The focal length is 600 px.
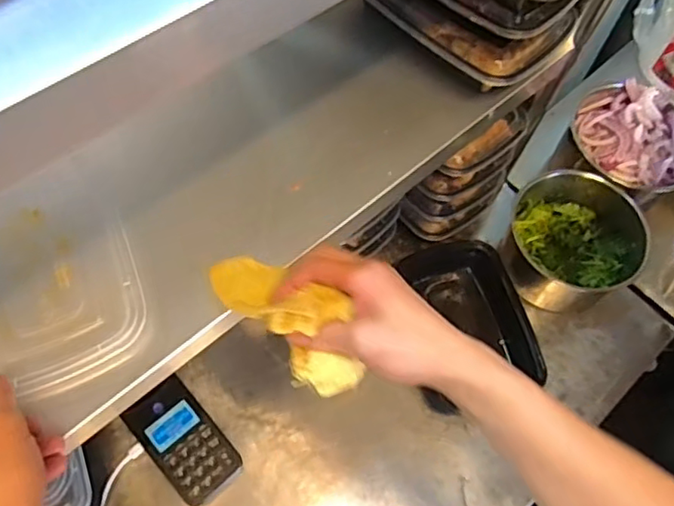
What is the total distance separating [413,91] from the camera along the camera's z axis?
1.864ft

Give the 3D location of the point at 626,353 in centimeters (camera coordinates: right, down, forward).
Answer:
(37.0, 12.8, 77.6)

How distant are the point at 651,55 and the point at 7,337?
2.996 feet

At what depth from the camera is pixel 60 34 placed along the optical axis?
20.4 cm

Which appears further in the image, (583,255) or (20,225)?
(583,255)

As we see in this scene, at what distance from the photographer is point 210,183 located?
49.8 cm

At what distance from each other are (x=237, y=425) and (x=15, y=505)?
39.1 centimetres

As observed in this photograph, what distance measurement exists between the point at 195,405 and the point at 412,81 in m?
0.42

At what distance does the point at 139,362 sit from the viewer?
0.43 m

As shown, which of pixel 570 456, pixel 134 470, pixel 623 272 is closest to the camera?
pixel 570 456

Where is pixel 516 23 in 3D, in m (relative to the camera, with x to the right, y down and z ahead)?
(0.149, -0.191, 0.503)

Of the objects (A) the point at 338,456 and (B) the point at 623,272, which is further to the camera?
(B) the point at 623,272

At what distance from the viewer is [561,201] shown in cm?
79.7

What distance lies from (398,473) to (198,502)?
0.22 meters

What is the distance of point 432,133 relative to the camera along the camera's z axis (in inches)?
21.88

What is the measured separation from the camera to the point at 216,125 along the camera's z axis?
50.7 centimetres

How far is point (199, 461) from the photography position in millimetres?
645

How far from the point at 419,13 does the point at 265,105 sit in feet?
0.57

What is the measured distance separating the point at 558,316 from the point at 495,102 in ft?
1.10

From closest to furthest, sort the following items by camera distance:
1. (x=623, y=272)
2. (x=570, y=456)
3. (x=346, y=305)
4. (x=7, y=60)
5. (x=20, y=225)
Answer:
(x=7, y=60)
(x=570, y=456)
(x=346, y=305)
(x=20, y=225)
(x=623, y=272)

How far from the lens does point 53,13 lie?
0.21 meters

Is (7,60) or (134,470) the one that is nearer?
(7,60)

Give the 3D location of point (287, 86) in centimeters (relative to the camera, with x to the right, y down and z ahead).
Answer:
(-4.4, -14.8, 53.9)
